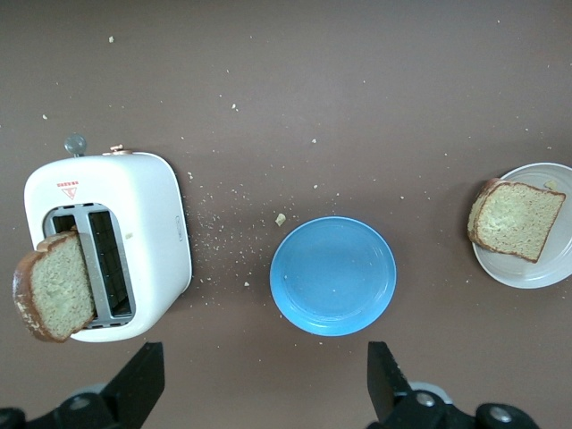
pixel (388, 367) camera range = 12 centimeters
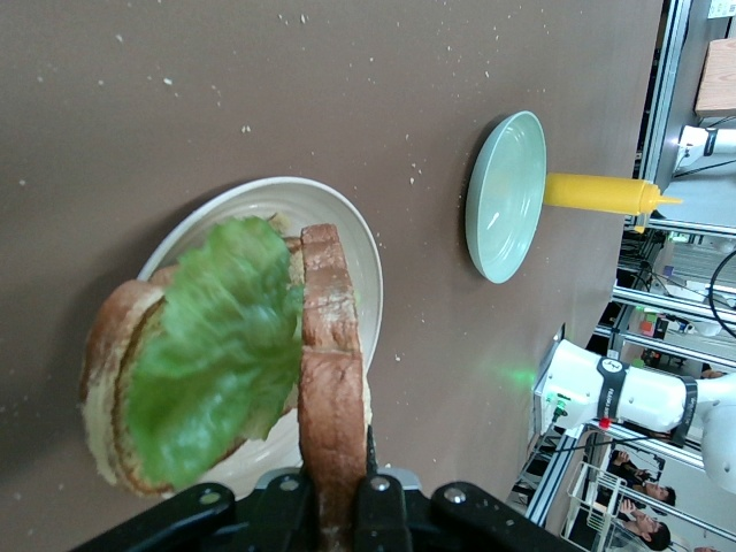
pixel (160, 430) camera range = 19 centimeters
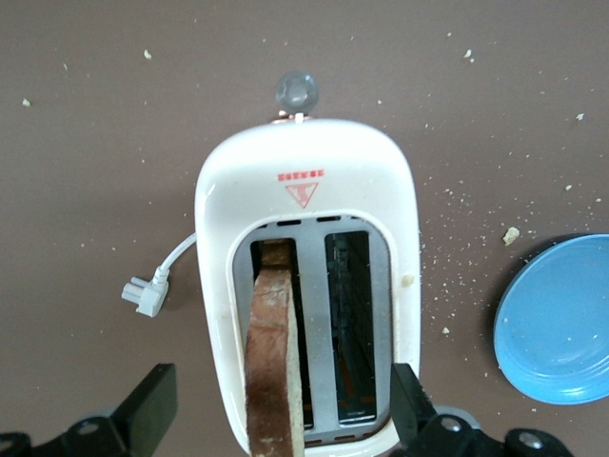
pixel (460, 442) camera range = 10 centimeters
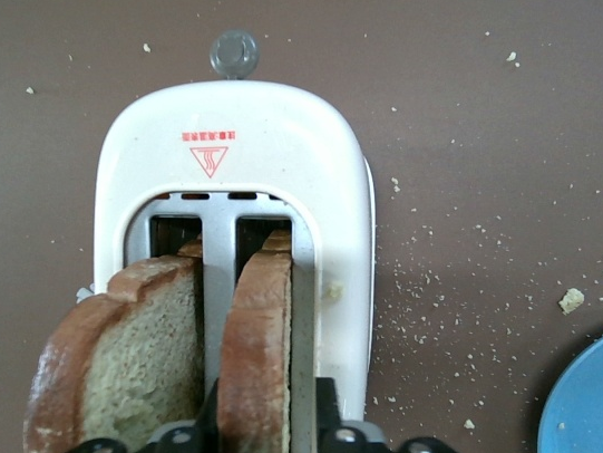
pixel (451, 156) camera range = 33 centimeters
